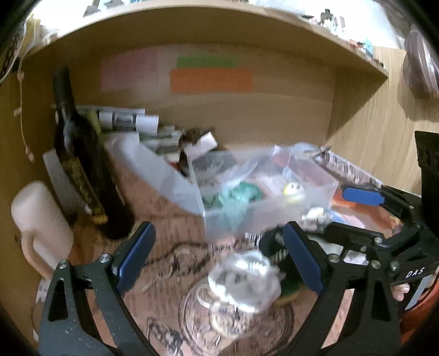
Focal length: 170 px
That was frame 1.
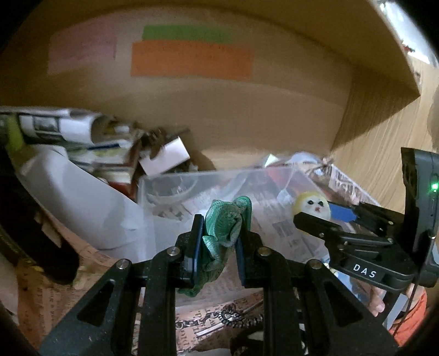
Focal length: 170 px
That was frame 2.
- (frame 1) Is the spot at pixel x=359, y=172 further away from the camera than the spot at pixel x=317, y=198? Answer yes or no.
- Yes
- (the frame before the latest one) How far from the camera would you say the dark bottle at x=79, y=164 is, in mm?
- The depth is 163 mm.
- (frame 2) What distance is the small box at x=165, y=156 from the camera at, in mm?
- Looks like 237 mm.
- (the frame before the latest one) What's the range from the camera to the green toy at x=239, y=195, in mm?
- It's 300 mm away.
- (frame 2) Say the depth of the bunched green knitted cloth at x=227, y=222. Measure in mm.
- 95 mm from the camera.
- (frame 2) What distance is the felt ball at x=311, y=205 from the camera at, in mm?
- The depth is 159 mm.
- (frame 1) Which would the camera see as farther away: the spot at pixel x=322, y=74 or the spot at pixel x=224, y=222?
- The spot at pixel x=322, y=74, by depth.
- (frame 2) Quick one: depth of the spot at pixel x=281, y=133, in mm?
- That's 359 mm.
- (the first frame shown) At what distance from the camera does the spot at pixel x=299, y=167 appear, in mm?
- Somewhere near 365 mm.
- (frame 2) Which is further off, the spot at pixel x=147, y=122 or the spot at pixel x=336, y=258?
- The spot at pixel x=147, y=122 is the farther one.
